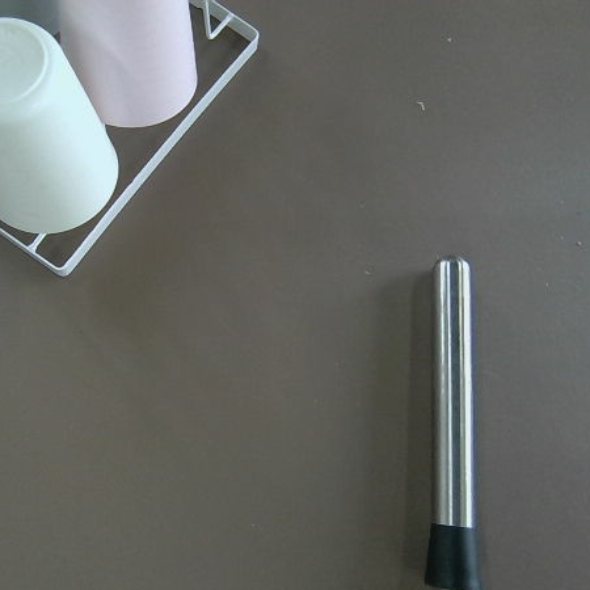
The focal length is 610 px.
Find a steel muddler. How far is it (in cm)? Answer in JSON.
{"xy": [451, 420], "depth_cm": 38.4}
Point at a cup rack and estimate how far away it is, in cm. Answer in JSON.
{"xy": [67, 270], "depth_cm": 39.7}
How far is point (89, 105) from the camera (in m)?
0.292
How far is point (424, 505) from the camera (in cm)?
38.2
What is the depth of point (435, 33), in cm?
46.5
